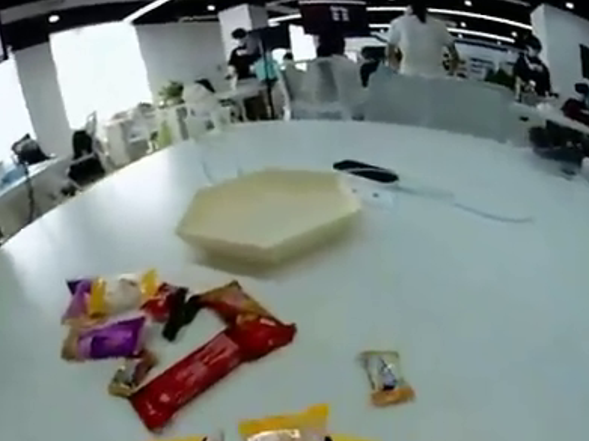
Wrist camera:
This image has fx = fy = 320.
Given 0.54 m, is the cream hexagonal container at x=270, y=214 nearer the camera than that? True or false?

true

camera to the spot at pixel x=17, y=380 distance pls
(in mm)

~181 mm

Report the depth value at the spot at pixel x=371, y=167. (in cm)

~50.3 cm

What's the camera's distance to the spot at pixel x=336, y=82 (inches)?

~77.5 in

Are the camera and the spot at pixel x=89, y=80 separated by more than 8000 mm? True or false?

false

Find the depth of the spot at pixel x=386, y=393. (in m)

~0.164 m

